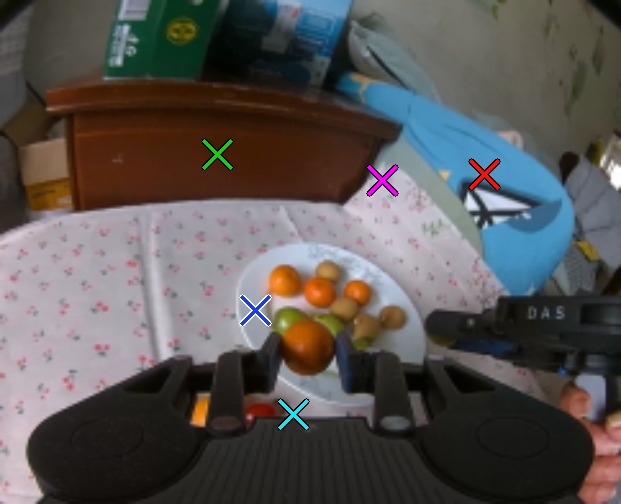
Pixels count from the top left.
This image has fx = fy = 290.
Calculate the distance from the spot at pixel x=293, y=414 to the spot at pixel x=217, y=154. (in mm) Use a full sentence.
Going straight from the spot at pixel x=293, y=414 to the spot at pixel x=217, y=154 covers 304mm.
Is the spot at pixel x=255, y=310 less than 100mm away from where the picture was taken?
No.
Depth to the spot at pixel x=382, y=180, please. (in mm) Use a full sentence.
From where the picture was taken, the spot at pixel x=382, y=180 is about 431mm away.
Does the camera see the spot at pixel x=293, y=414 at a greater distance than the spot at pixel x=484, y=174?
No.
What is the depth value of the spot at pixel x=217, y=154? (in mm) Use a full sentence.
The distance between the lens and the spot at pixel x=217, y=154 is 331mm.
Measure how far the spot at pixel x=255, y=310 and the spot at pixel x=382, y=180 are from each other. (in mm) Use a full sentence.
As the crow flies, the spot at pixel x=255, y=310 to the spot at pixel x=382, y=180 is 295mm.
